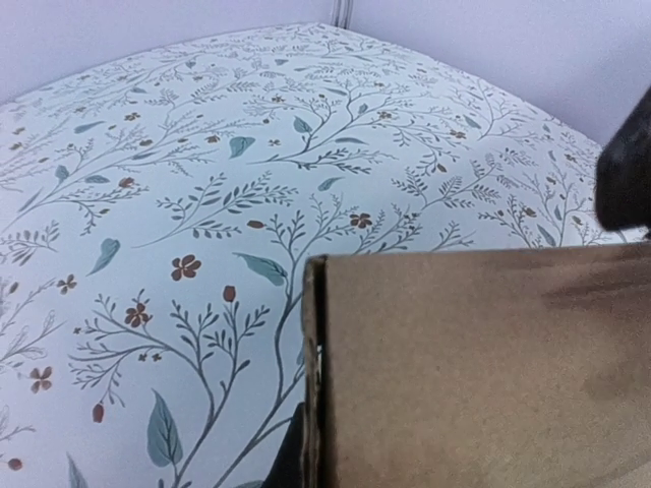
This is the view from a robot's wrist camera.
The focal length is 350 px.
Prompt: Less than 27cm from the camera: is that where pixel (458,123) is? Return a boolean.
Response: false

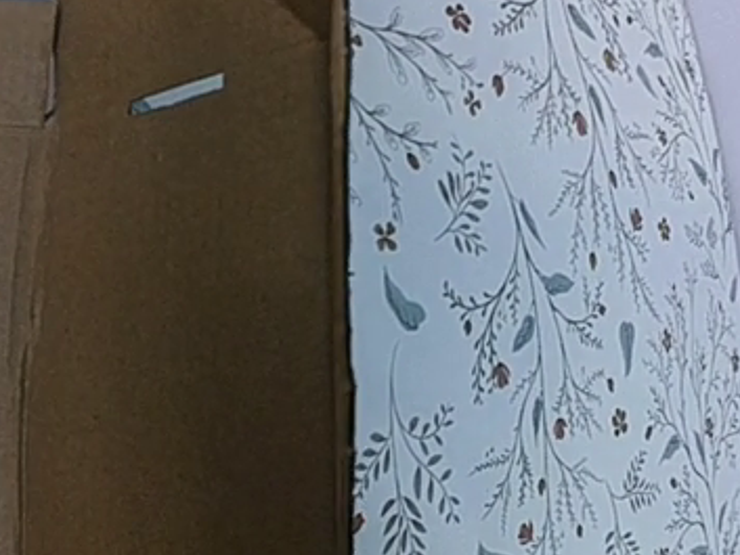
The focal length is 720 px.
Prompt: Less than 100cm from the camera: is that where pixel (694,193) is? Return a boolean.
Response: true

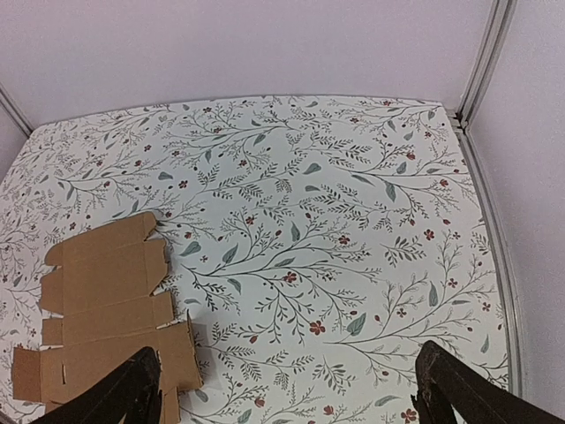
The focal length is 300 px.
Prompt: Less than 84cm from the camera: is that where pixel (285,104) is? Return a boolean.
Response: true

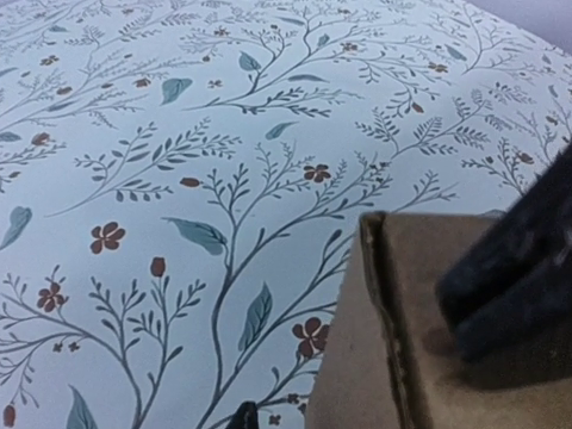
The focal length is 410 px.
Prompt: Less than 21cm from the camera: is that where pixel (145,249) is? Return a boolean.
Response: true

